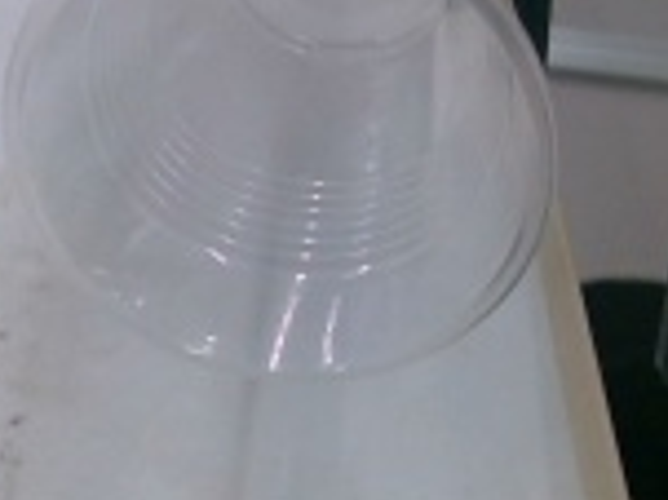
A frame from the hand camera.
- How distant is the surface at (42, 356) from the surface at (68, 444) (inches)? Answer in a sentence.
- The distance is about 1 inch.
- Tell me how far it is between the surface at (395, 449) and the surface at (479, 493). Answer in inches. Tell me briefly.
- Around 1 inch, point to point.
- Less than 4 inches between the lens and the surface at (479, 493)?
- nope
